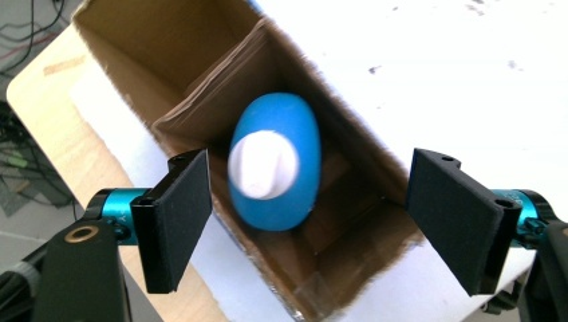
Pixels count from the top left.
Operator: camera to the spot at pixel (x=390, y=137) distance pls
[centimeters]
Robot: roughly 31.8 cm
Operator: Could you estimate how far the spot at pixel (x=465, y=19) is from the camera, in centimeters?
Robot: roughly 31.5 cm
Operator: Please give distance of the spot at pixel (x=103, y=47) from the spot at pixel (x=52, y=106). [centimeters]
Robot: roughly 27.2 cm
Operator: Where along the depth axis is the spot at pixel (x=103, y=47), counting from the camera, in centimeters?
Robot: roughly 20.8 cm
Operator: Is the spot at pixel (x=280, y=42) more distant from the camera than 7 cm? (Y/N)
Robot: Y
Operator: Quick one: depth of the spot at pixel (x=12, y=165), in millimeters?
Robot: roughly 1063 mm
